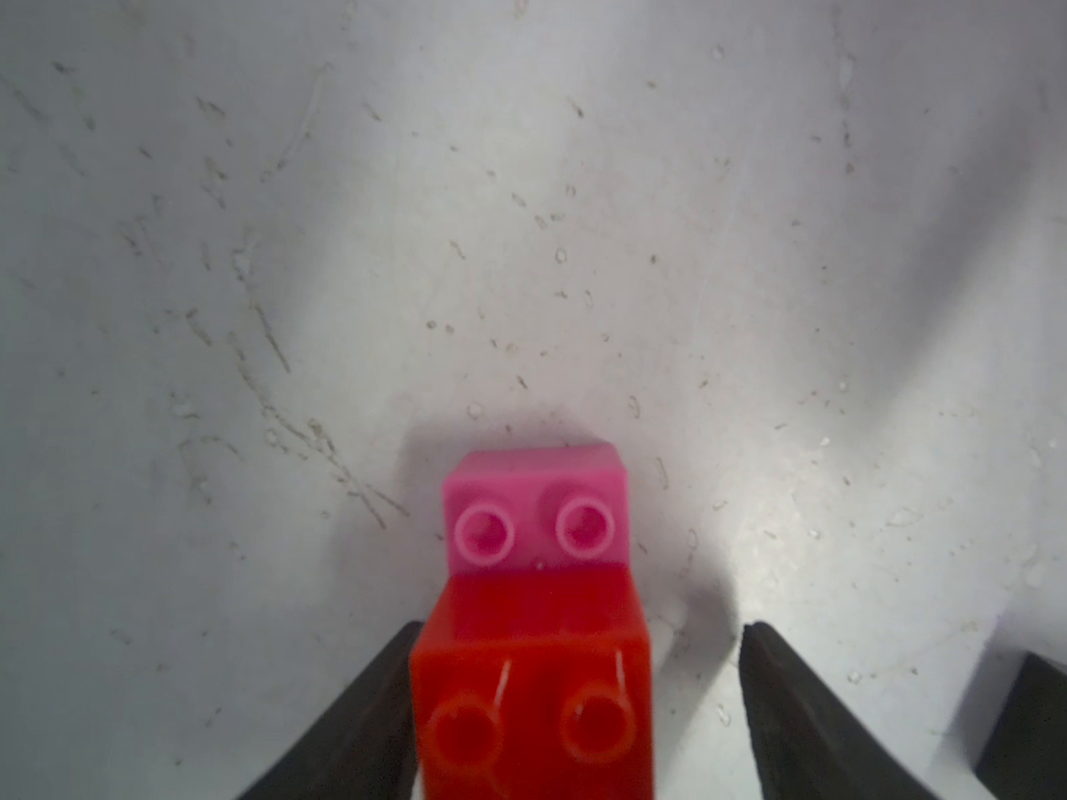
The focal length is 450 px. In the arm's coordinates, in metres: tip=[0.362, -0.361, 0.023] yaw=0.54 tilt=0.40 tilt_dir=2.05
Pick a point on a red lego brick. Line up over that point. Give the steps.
Red lego brick: pixel (530, 654)
Going straight down, the gripper lands at: (593, 636)
Error right in the image: about -0.009 m
Error up in the image: about 0.022 m (as if seen from straight overhead; perspective puts the point's pixel below the landing spot)
Image right, in the arm's axes = (cos(yaw), sin(yaw)) = (cos(0.54), sin(0.54)) = (0.858, 0.514)
Image up, in the arm's axes = (-sin(yaw), cos(yaw)) = (-0.514, 0.858)
Move = error right * image right + error up * image up = -0.009 * (0.858, 0.514) + 0.022 * (-0.514, 0.858) = (-0.019, 0.014) m
New position = tip + move = (0.362, -0.361) + (-0.019, 0.014) = (0.343, -0.347) m
Length of the move = sqrt((-0.019)^2 + 0.014^2) = 0.024 m
Lined up before moving (within 0.02 m)? 0.024 >= 0.02, so no
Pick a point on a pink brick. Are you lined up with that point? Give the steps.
Pink brick: pixel (534, 507)
Going straight down, the gripper lands at: (593, 636)
Error right in the image: about -0.011 m
Error up in the image: about 0.034 m
Image right, in the arm's axes = (cos(yaw), sin(yaw)) = (cos(0.54), sin(0.54)) = (0.858, 0.514)
Image up, in the arm's axes = (-sin(yaw), cos(yaw)) = (-0.514, 0.858)
Move = error right * image right + error up * image up = -0.011 * (0.858, 0.514) + 0.034 * (-0.514, 0.858) = (-0.027, 0.024) m
New position = tip + move = (0.362, -0.361) + (-0.027, 0.024) = (0.335, -0.337) m
Length of the move = sqrt((-0.027)^2 + 0.024^2) = 0.036 m
Lined up (within 0.02 m)? 0.036 >= 0.02, so no
